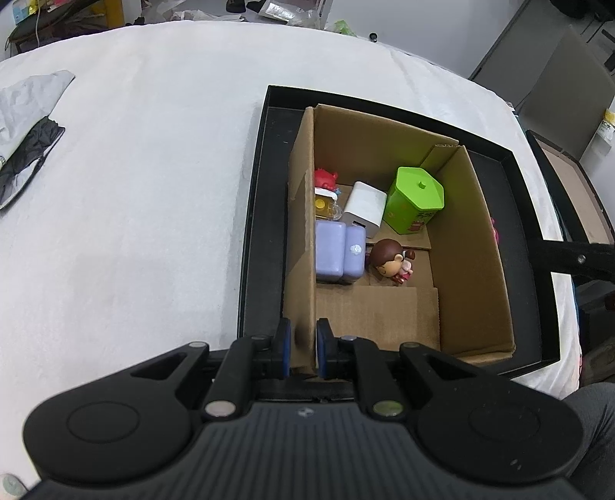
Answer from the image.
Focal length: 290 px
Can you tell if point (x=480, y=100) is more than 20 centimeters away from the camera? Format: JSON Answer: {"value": true}
